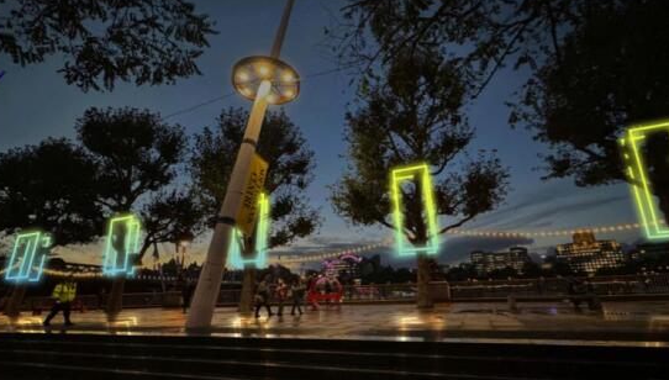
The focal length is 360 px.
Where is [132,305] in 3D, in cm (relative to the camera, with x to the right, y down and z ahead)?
(-1585, 910, 2930)

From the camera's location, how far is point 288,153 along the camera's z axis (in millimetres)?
22109

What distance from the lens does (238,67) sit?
41.0 feet

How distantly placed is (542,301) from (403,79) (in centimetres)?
1533

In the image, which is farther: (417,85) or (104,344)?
(417,85)

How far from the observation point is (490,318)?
10243mm

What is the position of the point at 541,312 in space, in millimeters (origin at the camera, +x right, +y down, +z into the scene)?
(6995, 4148, 11718)

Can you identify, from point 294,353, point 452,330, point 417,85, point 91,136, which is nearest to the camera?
point 294,353

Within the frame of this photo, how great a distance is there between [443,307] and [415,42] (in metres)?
13.7

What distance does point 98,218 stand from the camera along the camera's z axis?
25.5 meters

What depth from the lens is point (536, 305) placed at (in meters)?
15.7

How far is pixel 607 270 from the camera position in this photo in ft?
196

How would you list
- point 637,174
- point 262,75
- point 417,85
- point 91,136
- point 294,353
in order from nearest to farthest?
point 294,353, point 637,174, point 262,75, point 417,85, point 91,136

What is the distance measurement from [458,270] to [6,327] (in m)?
50.0

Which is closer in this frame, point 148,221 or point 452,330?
point 452,330

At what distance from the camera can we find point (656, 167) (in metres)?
10.4

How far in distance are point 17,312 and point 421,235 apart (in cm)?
2534

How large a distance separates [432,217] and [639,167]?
582 cm

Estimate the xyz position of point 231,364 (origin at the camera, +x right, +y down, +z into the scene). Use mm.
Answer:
(-1812, 3092, 6474)

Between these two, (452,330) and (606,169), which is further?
(606,169)

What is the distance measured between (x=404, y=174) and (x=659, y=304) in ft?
36.5

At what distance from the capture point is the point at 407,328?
327 inches

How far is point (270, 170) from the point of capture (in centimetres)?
2167
